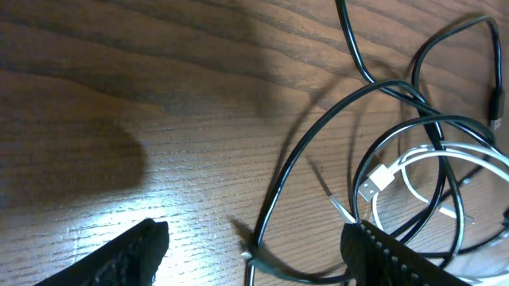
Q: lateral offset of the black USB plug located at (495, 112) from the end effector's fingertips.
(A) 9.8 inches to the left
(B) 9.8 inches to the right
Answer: (B) 9.8 inches to the right
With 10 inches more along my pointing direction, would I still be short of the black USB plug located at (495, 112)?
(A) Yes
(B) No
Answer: (B) No
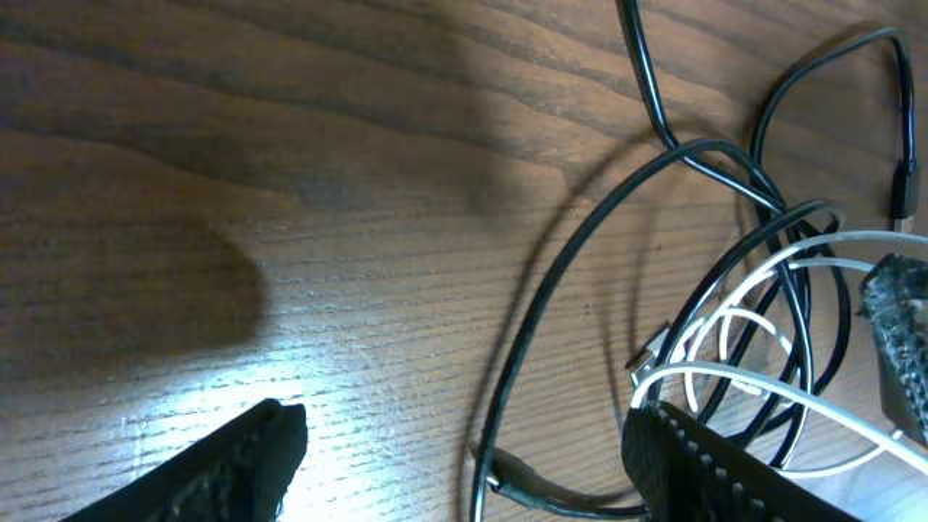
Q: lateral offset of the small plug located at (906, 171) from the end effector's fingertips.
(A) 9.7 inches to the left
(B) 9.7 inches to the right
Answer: (B) 9.7 inches to the right
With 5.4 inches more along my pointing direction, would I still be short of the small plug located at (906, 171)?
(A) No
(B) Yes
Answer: (B) Yes
